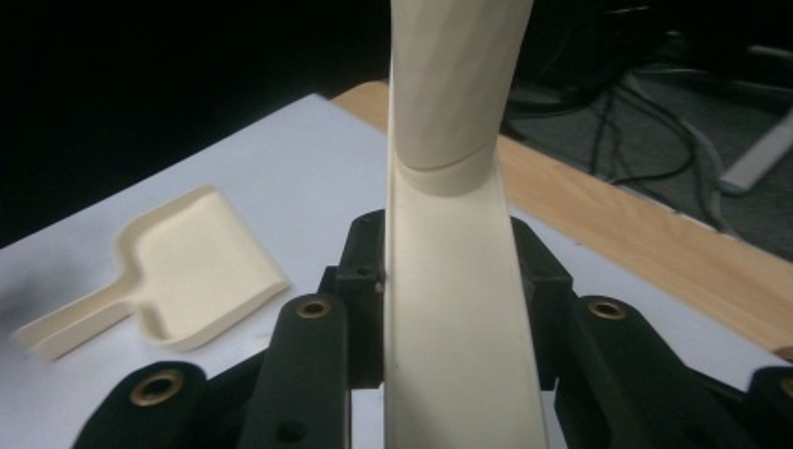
(1) Exceeds 0.6in in width: the dustpan handle? Answer yes or no.
Solution: Yes
